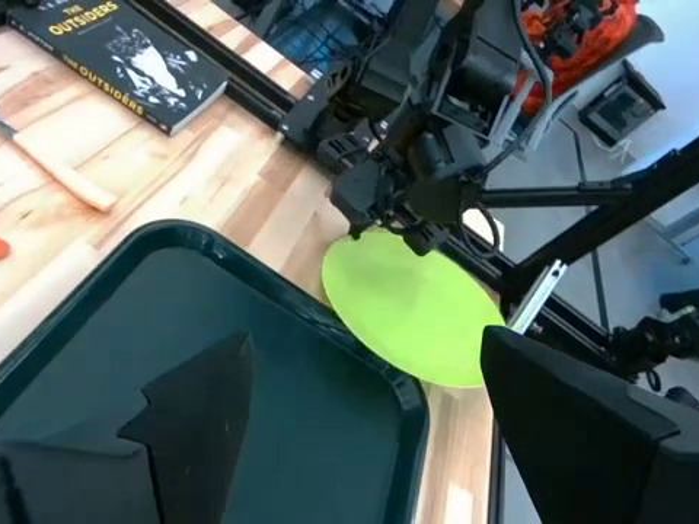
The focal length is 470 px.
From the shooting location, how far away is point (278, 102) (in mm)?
677

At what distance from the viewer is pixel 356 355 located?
1.694ft

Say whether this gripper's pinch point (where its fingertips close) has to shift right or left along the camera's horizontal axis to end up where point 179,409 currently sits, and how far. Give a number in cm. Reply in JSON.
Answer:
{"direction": "left", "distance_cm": 2.8}

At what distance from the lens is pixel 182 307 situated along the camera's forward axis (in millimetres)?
431

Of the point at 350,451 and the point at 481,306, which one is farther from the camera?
the point at 481,306

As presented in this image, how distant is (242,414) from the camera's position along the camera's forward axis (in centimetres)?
9.7

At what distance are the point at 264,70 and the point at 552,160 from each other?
3566 millimetres

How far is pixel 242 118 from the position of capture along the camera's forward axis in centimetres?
63.6

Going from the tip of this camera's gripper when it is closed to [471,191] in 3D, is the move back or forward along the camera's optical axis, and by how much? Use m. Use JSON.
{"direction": "forward", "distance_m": 0.322}

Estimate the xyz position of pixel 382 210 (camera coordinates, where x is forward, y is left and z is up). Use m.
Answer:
(0.502, -0.034, 0.054)

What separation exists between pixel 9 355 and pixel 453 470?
1.401ft

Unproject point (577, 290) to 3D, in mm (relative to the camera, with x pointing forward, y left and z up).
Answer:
(2825, -1328, -166)

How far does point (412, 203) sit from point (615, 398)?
0.37 metres

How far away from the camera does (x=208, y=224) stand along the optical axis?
505 mm

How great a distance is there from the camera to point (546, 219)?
9.276ft

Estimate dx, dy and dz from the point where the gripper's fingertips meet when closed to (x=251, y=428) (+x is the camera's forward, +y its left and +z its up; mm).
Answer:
(295, 90, -125)

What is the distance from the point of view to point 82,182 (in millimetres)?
443

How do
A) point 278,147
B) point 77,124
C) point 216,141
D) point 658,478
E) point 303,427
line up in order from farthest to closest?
point 278,147 → point 216,141 → point 77,124 → point 303,427 → point 658,478

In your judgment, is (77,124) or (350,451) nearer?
(350,451)

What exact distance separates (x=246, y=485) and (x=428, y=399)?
9.55 inches

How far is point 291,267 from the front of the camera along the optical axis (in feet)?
1.76

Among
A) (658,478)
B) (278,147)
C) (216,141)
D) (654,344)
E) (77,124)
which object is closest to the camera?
(658,478)

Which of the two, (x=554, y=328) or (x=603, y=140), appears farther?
(x=603, y=140)

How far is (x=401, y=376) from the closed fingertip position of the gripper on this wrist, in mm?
430

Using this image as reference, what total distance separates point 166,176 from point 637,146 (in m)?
5.16

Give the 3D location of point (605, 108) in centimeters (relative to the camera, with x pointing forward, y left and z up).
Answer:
(476.6, -250.6, 151.1)

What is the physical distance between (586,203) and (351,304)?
1.091 feet
